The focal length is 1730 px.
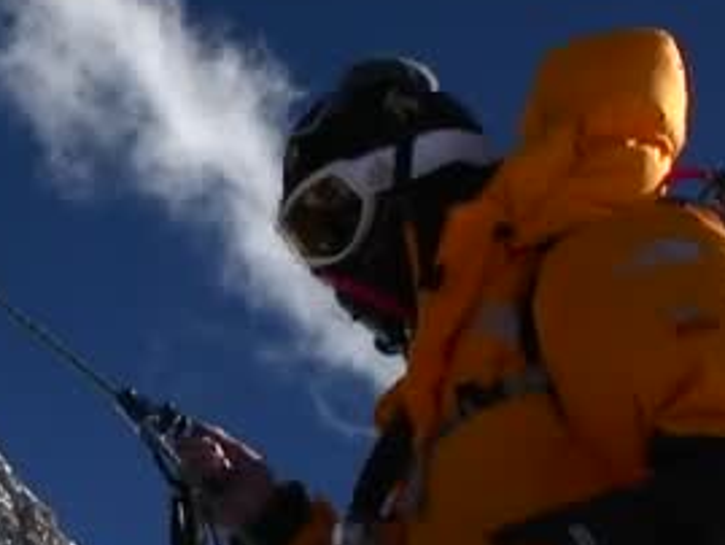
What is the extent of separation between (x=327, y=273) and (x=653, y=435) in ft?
3.72

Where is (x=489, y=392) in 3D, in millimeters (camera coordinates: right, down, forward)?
(200, 190, 2755)

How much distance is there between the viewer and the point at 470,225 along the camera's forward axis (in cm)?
292

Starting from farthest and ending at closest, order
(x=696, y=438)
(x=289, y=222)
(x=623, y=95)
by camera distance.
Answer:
1. (x=289, y=222)
2. (x=623, y=95)
3. (x=696, y=438)

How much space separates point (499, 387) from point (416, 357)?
244 mm

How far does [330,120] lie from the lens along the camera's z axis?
11.7ft

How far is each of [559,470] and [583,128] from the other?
2.01ft

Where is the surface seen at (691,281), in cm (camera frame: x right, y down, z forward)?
(48, 1, 256)

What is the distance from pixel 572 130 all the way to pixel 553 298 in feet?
1.18

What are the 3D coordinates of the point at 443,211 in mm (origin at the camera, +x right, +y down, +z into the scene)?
(153, -115, 3300)

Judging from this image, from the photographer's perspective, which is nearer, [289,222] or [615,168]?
[615,168]

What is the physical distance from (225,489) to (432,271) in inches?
32.0

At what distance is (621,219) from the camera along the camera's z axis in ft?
8.99

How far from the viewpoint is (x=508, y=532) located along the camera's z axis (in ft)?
7.97

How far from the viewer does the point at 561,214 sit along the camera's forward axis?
284 cm

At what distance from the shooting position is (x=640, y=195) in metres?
2.88

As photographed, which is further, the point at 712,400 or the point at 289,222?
the point at 289,222

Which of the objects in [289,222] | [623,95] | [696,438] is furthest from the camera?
[289,222]

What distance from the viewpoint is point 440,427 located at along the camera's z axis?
282cm

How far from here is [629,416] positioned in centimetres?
255

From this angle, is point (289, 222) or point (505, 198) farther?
point (289, 222)

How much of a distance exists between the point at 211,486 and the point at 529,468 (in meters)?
1.12

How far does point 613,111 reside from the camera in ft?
9.51
